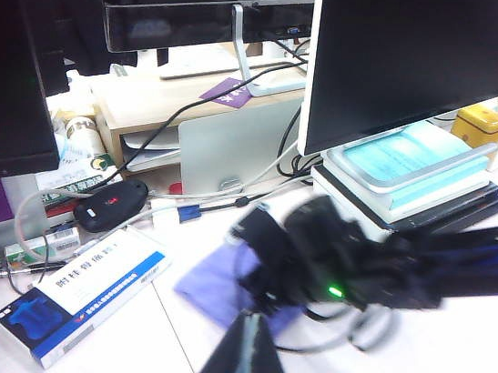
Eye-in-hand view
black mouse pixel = column 110, row 204
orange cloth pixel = not in the image
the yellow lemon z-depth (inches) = not in the image
